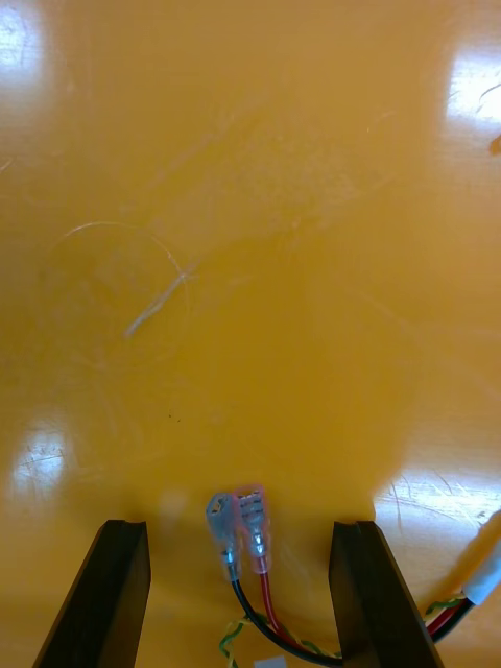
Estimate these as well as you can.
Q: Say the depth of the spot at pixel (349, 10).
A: 0.069 m
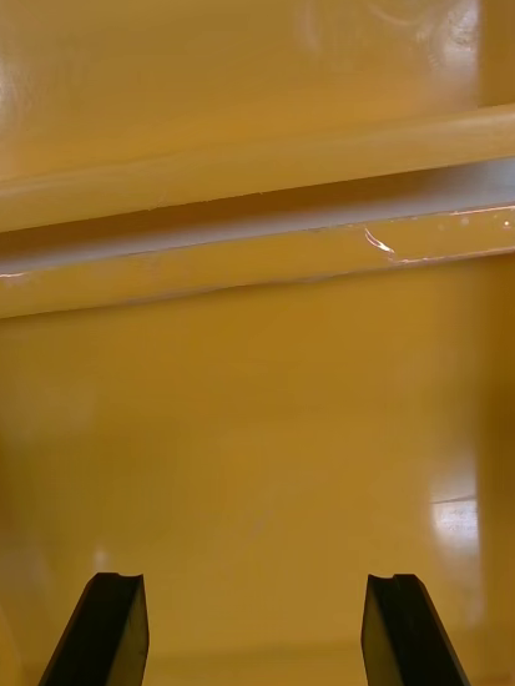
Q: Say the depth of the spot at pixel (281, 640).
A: 0.289 m
